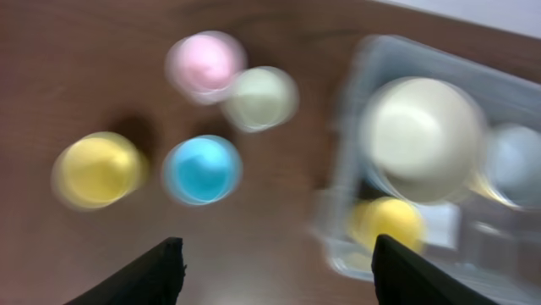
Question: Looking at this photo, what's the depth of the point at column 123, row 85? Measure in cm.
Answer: About 40.0cm.

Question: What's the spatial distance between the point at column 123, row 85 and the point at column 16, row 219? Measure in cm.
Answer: About 22.4cm.

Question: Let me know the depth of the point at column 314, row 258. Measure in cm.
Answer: About 41.2cm.

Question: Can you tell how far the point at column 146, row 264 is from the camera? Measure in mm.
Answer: About 74mm.

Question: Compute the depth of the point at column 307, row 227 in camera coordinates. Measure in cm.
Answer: About 41.5cm.

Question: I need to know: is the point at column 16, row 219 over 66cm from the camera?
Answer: No.

